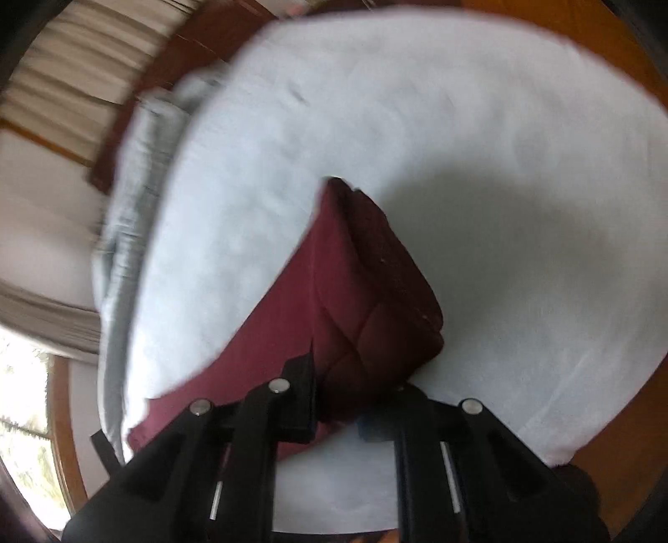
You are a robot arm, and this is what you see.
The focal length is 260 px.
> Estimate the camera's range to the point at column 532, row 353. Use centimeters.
Approximately 11.7 cm.
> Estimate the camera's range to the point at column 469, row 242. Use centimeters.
Approximately 16.0 cm.
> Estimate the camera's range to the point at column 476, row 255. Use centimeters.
Approximately 15.6 cm.
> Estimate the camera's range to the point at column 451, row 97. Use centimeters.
Approximately 19.6 cm.
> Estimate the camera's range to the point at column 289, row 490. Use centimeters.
Approximately 19.7 cm.
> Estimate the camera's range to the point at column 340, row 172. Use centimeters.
Approximately 25.6 cm.
